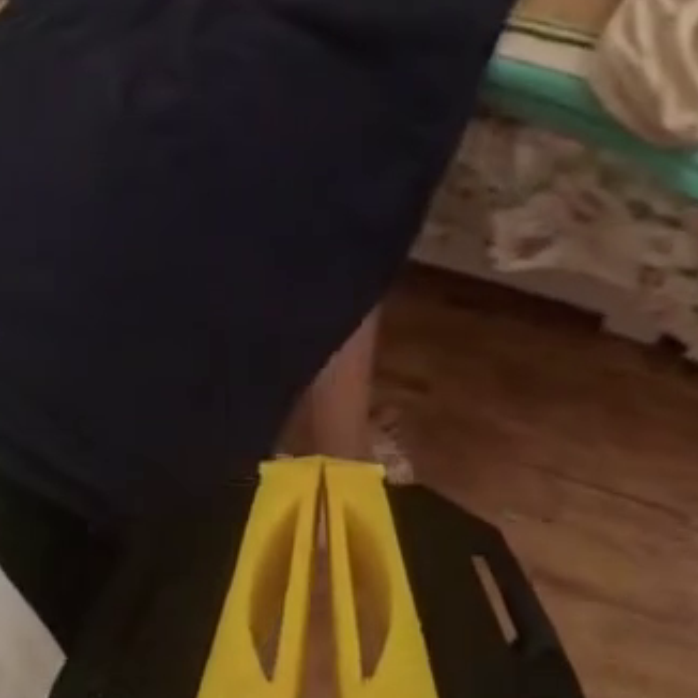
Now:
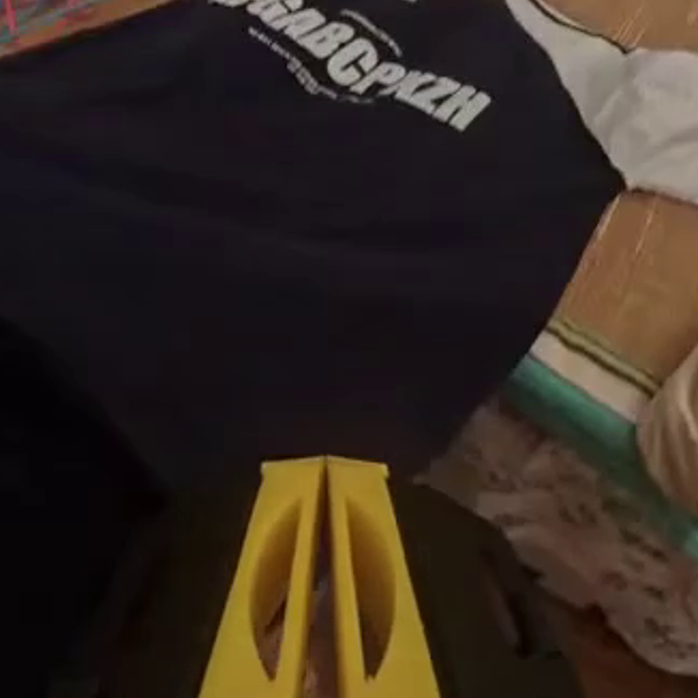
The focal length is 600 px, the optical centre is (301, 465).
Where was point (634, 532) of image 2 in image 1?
[639, 200]
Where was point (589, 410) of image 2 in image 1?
[541, 78]
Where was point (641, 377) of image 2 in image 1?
[578, 36]
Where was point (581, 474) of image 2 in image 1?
[567, 153]
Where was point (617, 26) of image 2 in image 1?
out of view
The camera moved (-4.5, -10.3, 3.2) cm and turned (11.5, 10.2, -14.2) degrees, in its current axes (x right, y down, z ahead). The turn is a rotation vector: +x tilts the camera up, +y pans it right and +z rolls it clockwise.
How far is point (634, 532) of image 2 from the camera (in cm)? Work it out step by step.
Match in image 1: (639, 200)
Lens distortion: too large to triangulate
Estimated depth ≈ 40.8 cm
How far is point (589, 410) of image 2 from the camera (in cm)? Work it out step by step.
Match in image 1: (541, 78)
Lens distortion: too large to triangulate
Estimated depth ≈ 34.5 cm
